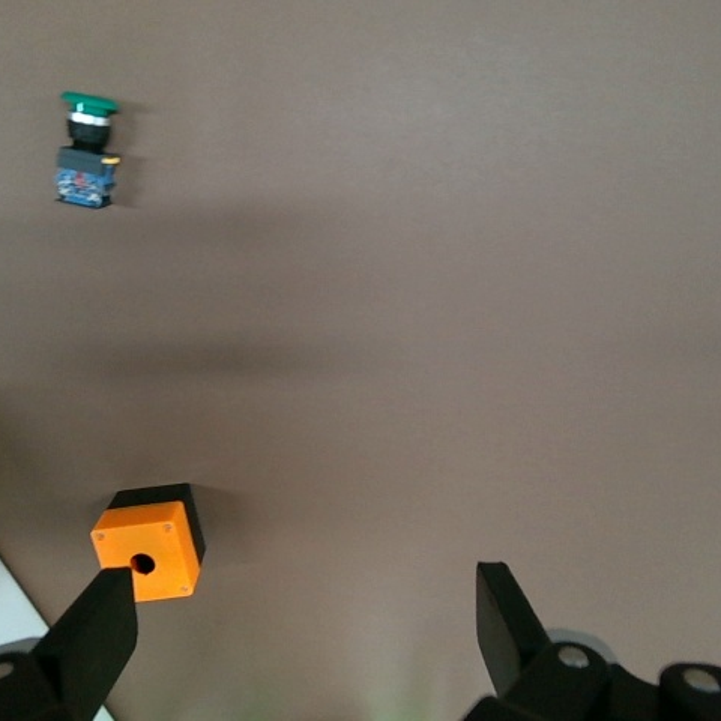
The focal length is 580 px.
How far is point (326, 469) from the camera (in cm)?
54.4
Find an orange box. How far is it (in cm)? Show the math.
Location: (152, 539)
Edge pixels: (141, 490), (155, 599)
Size in pixels = sqrt((155 - 141)^2 + (599 - 490)^2) = 110 px
Actual size: about 9.6 cm
Distance from the camera = focal length * actual size / size in pixels = 580 * 9.6 / 110 = 50.6 cm
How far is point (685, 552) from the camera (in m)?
0.58
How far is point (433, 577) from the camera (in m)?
0.59
